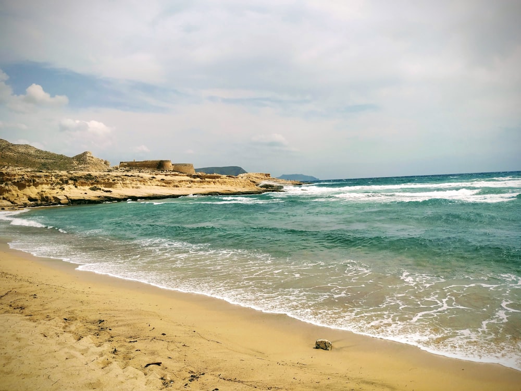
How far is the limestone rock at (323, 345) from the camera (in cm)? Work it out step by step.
Edge pixels: (314, 343), (332, 345)
Actual span ≈ 23.5 cm
Span in pixels = √((332 − 314)² + (345 − 343)²) = 18 px
Focal length ≈ 270 px
Distance = focal length × actual span ÷ span in pixels = 270 × 23.5 ÷ 18 = 352.5 cm
